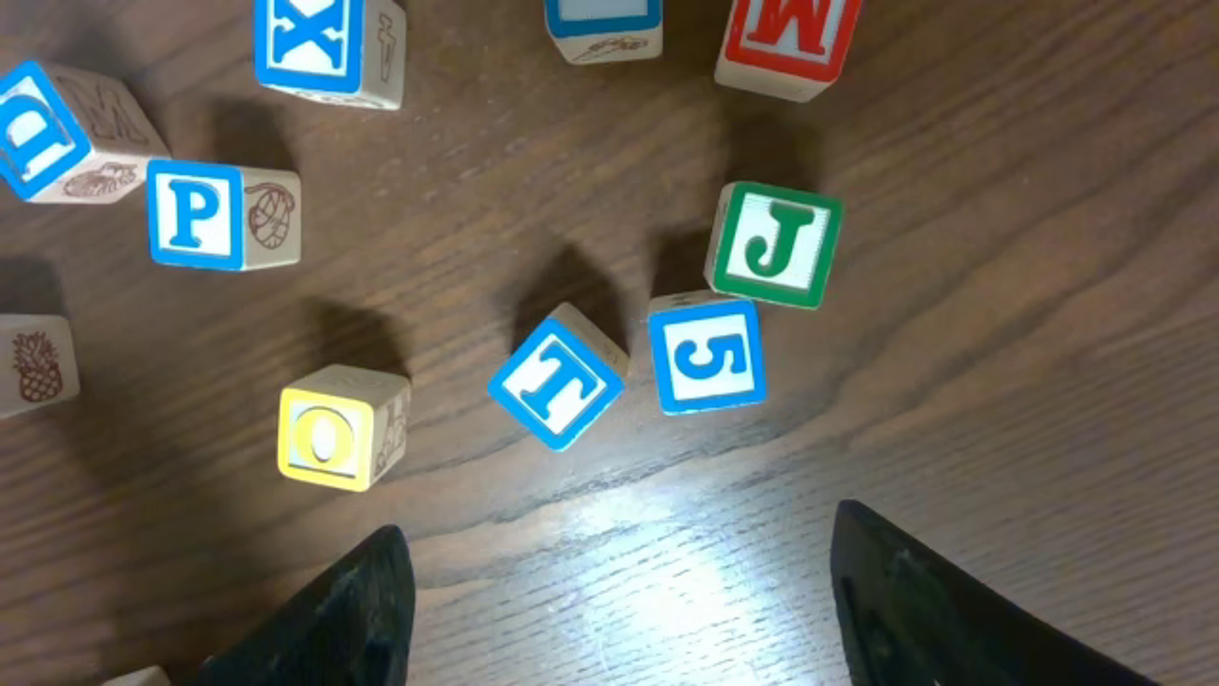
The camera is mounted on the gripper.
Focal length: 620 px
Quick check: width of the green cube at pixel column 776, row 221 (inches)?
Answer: 1.3
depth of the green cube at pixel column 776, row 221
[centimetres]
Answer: 16.4
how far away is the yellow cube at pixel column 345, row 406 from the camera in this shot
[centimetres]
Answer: 18.7
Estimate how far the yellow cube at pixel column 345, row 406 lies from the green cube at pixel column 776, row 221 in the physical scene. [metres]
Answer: 0.136
